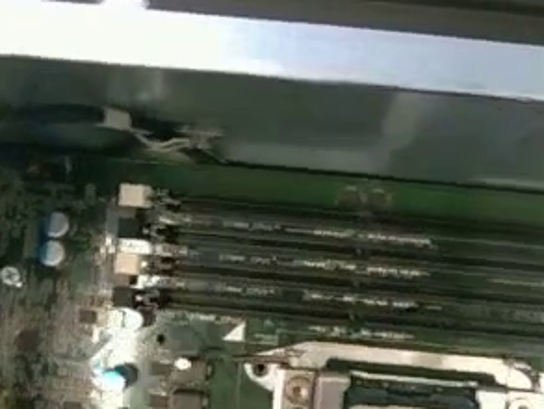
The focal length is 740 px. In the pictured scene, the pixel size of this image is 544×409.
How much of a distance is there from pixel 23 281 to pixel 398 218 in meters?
0.121

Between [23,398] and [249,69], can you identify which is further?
[23,398]

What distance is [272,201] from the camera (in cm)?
23.4

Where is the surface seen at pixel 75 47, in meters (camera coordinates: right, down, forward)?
(-0.023, -0.018, 0.088)

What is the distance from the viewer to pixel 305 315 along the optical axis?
0.755ft

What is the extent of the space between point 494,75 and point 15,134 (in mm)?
166

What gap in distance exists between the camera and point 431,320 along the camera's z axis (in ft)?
0.746

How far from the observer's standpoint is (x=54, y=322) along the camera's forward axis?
0.236m

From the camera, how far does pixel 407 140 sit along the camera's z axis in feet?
0.602

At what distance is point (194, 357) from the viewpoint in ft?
0.748

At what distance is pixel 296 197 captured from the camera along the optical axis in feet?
0.766

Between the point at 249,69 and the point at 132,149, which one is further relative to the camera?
the point at 132,149

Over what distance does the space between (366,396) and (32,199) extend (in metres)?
0.123

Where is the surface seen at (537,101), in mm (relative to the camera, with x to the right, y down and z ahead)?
(31, -12, 85)

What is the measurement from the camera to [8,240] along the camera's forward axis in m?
0.239

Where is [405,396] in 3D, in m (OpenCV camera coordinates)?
(0.041, 0.059, 0.222)

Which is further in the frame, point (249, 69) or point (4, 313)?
point (4, 313)

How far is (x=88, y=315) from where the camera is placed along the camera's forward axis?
23.5 cm

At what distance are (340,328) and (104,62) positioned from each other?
0.157 metres

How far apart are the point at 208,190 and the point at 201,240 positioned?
0.016 meters

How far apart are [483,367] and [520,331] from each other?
16mm
